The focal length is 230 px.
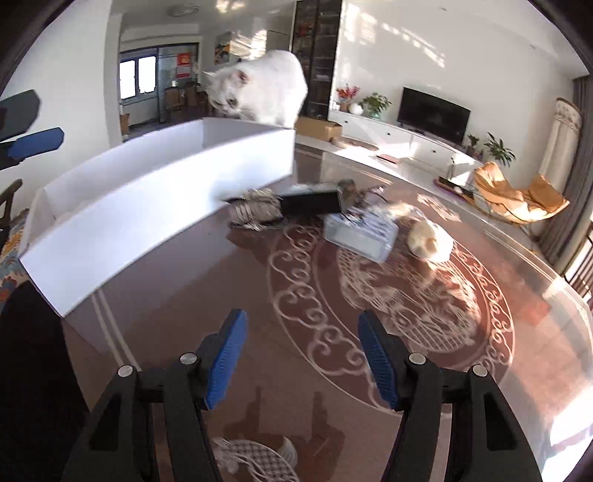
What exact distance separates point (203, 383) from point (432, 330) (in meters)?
0.219

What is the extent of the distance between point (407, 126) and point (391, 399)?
9.833 ft

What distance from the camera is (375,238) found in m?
0.251

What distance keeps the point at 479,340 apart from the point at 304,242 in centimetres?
24.8

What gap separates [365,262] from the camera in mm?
266

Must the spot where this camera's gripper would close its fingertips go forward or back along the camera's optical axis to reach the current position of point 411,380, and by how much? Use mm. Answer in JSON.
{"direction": "back", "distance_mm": 64}

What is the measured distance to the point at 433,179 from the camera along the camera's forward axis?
6.779ft

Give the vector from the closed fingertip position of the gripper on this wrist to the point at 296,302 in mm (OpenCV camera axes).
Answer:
(-5, 9, 86)

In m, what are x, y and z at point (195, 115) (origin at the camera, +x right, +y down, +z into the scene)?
(-2.045, -2.678, 3.453)

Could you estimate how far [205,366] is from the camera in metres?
0.070

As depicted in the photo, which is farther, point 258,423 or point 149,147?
point 149,147

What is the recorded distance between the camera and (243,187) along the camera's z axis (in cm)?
36.3

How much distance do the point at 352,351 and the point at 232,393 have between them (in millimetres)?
105

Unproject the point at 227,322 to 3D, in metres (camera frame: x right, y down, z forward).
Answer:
(-0.035, 0.032, 0.101)

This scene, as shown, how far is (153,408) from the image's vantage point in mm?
119

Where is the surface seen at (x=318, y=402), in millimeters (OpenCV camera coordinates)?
(13, 111, 146)

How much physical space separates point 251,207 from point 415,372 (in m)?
0.263

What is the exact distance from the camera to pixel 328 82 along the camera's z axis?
95.96 inches

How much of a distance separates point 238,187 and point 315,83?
3197 mm

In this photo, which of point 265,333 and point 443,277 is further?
point 443,277

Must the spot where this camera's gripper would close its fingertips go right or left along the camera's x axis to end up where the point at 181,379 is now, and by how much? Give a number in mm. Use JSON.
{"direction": "left", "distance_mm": 41}

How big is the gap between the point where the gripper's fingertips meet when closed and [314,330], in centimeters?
7.2

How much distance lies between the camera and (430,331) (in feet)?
0.649

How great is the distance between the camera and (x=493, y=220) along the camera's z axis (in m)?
1.469

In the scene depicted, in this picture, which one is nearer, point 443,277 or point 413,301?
point 413,301

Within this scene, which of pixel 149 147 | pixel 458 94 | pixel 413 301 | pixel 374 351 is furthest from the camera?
pixel 458 94

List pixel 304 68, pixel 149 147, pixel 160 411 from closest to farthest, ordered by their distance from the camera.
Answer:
pixel 160 411
pixel 149 147
pixel 304 68
